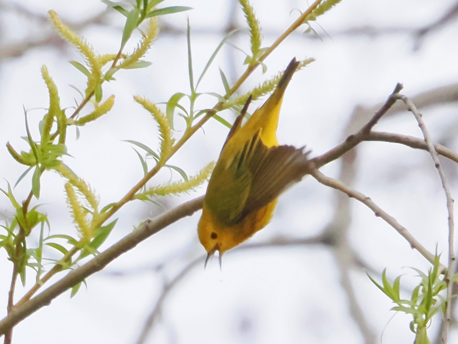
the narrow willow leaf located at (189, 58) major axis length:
1.6 in
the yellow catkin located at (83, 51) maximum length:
1.8 in
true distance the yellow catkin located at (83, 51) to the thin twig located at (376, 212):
7.1 in
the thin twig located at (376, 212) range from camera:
17.7 in
